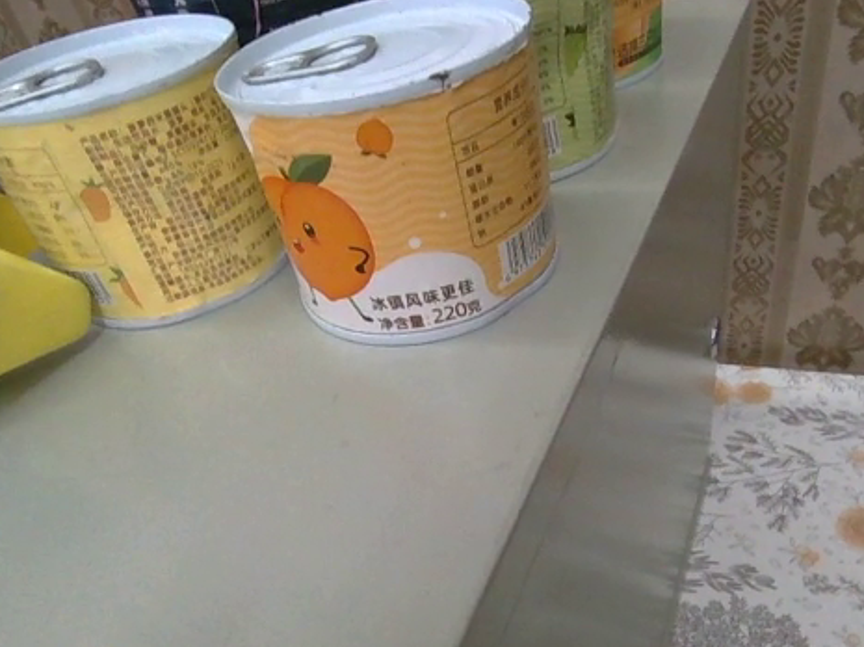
Query: Is the width of the peach can at x=387, y=116 greater than 5.8 inches?
Result: no
Query: quick one: does the pineapple can at x=103, y=127 move right or left to get to the peach can at x=387, y=116?
Result: right
